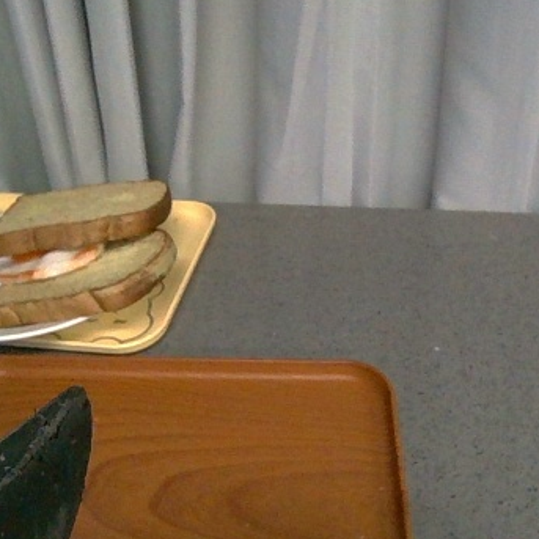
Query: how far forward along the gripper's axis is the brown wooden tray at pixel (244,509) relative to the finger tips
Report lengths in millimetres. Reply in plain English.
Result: Ignoring sideways offset, the brown wooden tray at pixel (244,509) is ahead of the fingertips along the gripper's axis by 165 millimetres.
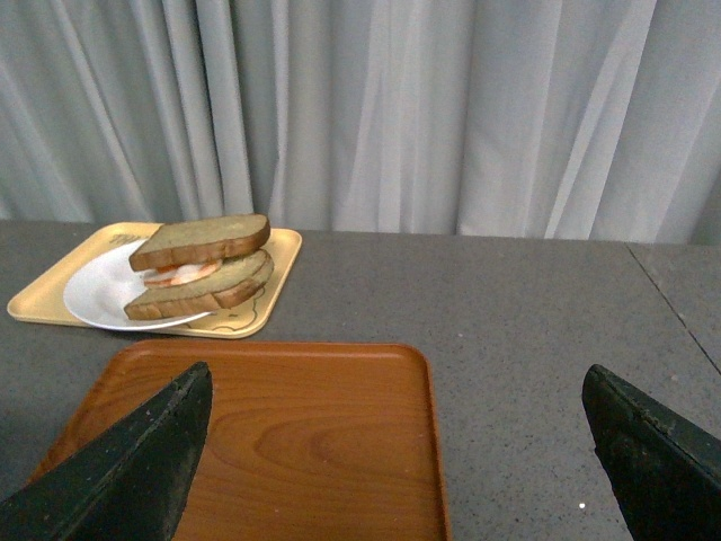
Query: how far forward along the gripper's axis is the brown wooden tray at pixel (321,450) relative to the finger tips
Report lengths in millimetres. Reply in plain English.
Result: Ignoring sideways offset, the brown wooden tray at pixel (321,450) is ahead of the fingertips along the gripper's axis by 165 millimetres.
